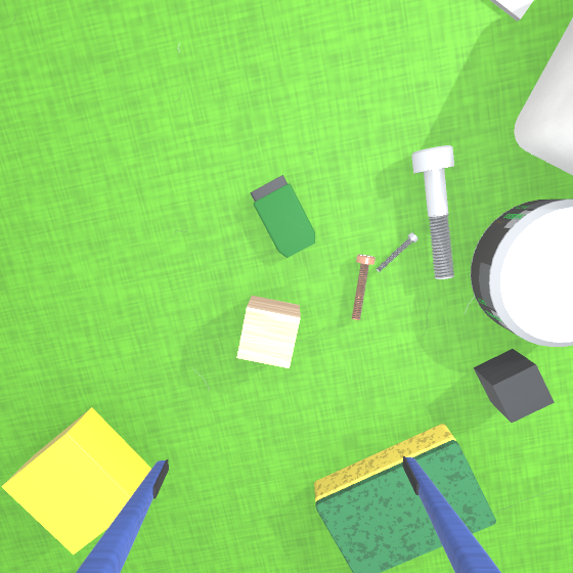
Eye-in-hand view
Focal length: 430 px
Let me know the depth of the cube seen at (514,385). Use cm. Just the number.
25.7
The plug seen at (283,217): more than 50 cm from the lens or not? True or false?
False
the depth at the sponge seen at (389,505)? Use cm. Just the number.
27.6
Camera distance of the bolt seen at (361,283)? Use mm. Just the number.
267
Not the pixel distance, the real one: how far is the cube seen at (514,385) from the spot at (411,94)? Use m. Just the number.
0.185
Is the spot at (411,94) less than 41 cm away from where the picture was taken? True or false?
True
